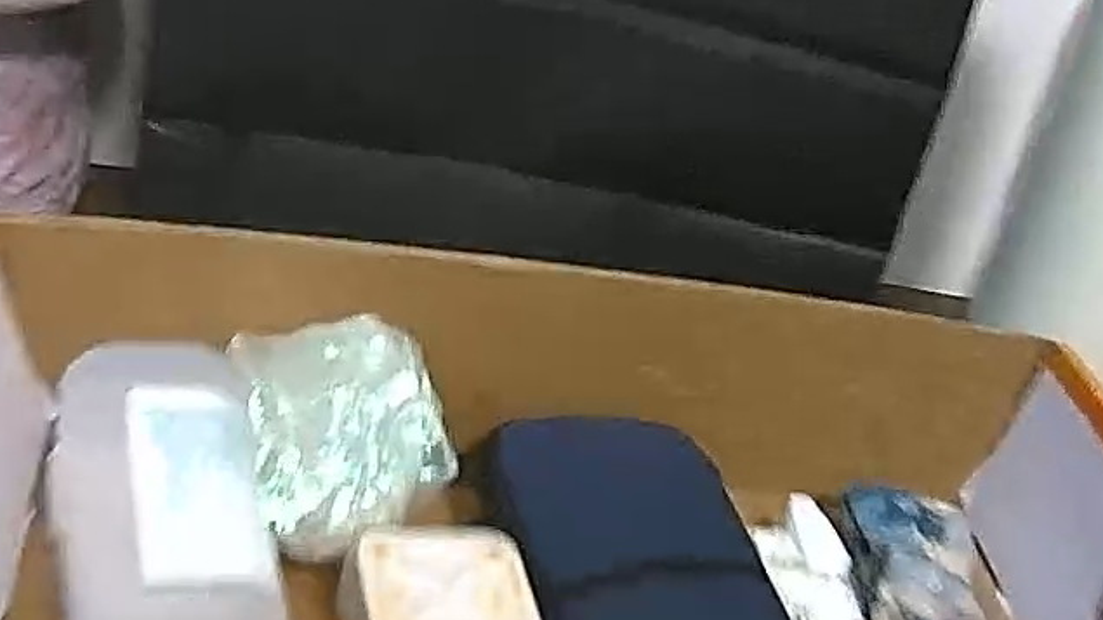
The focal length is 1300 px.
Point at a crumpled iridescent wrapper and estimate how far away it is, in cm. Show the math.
Pixel: (346, 428)
Edge pixels: (324, 322), (368, 531)
Apparent span = sqrt((368 - 324)^2 + (531 - 322)^2) = 214 px
Actual span: about 5.3 cm
Distance = focal length * actual span / apparent span = 1300 * 5.3 / 214 = 32.2 cm
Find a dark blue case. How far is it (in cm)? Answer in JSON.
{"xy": [652, 554], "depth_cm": 30.0}
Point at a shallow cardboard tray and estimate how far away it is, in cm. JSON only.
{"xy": [1051, 400], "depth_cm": 35.4}
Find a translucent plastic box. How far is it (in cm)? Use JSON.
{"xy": [164, 554], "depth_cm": 23.6}
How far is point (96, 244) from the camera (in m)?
0.33
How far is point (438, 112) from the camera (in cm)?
39.9
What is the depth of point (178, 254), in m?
0.33
